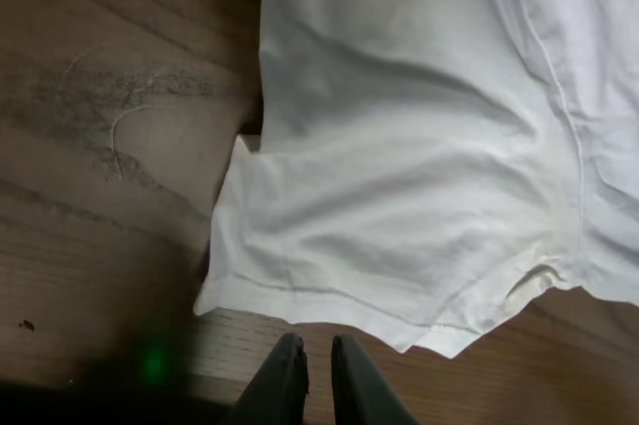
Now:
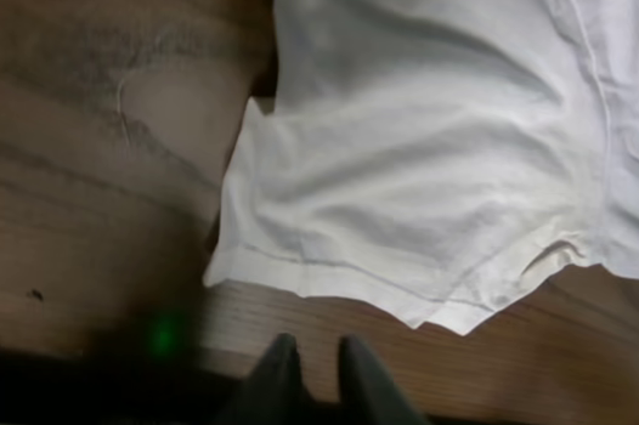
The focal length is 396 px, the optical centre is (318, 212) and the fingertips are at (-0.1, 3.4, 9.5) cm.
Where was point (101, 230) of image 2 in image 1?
[94, 261]
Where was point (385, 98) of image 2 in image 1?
[367, 134]
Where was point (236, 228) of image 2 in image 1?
[225, 258]
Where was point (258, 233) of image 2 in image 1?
[247, 262]
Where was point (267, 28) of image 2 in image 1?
[253, 71]
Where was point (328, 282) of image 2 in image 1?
[317, 308]
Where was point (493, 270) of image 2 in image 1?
[478, 294]
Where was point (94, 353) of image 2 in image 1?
[85, 383]
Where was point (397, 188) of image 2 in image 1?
[382, 218]
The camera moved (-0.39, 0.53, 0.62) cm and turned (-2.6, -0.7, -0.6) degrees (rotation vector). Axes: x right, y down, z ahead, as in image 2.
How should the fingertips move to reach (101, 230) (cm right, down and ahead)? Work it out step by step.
Same point in image 1: (94, 261)
Lens distortion: small, but the point shifts too little to triangulate reliably
Depth by eye ≈ 17.1 cm
Right of the camera = (x - centre x) × depth / focal length = (101 - 318) × 17.1 / 396 = -9.4 cm
Down from the camera = (y - centre y) × depth / focal length = (230 - 212) × 17.1 / 396 = 0.8 cm
Offset = (right, down, depth) - fingertips = (-9.4, 0.8, 17.1) - (-0.1, 3.4, 9.5) = (-9.3, -2.6, 7.6) cm
Would the fingertips close on that exact spot? no
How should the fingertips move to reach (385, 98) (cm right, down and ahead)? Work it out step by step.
Same point in image 1: (367, 134)
Lens distortion: small
Corrected for the turn = (367, 134) rotated by (2.6, 0.7, 0.6) degrees = (373, 116)
Parallax in y = 116 - 98 = 18 px
Pixels from centre = 116 - 212 = -96 px
Depth = (focal length × move down - pixels from centre × move ahead) / parallax = (396 × 0.53 - (-96) × 0.62) / 18 = (209.88 - (-59.52)) / 18 = 269.4 / 18 = 15.0 cm
Right of the camera = (x - centre x) × depth / focal length = (385 - 318) × 15.0 / 396 = 2.5 cm
Down from the camera = (y - centre y) × depth / focal length = (98 - 212) × 15.0 / 396 = -4.3 cm
Offset = (right, down, depth) - fingertips = (2.5, -4.3, 15.0) - (-0.1, 3.4, 9.5) = (2.6, -7.7, 5.5) cm
Would the fingertips close on that exact spot? no
